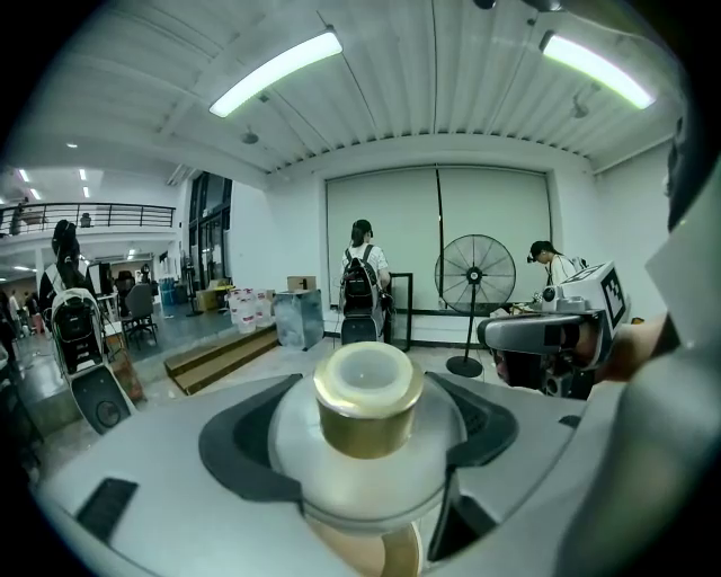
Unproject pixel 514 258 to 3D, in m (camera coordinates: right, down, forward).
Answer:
(2.121, -0.419, 1.919)

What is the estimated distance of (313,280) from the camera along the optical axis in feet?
8.63

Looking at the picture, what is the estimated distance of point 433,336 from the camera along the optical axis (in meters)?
2.20

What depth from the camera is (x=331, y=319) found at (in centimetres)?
268.5

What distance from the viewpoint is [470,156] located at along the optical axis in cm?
172.3

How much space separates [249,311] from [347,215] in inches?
85.26

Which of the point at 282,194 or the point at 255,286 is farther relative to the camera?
the point at 255,286

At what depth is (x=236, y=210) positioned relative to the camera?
3.13 m

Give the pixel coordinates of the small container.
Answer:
(367, 411)

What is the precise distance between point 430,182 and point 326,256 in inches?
76.86

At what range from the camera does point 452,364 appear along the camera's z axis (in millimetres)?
1748

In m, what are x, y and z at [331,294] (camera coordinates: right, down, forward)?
(-0.512, 0.104, 2.835)

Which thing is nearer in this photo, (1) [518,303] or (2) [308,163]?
(1) [518,303]

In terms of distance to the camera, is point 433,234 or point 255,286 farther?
point 255,286

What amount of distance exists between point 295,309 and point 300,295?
19.8cm

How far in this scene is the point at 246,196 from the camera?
2.98 m

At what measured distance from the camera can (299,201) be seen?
259.5 centimetres

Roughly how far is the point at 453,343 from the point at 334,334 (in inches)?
70.83
